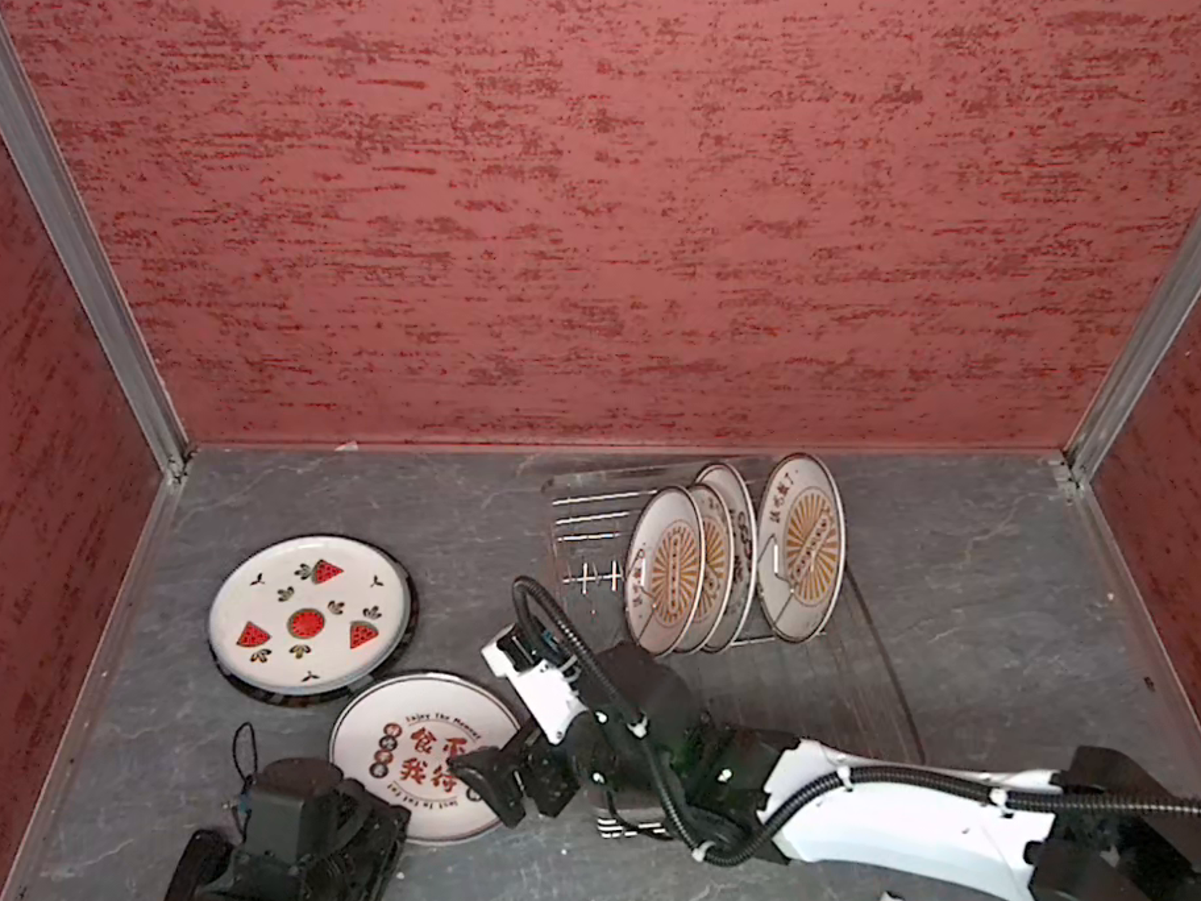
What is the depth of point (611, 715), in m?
0.64
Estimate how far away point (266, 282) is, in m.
1.09
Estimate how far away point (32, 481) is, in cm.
96.7
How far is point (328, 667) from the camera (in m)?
0.99
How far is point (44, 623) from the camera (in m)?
0.99
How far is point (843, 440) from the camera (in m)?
1.28
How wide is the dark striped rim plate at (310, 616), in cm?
23.1
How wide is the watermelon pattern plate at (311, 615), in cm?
22.1
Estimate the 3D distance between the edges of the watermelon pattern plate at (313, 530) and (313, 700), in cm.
21.6
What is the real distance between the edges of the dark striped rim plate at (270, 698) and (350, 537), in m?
0.21
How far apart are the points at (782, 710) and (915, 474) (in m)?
0.42
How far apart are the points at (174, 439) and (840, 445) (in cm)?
88.5
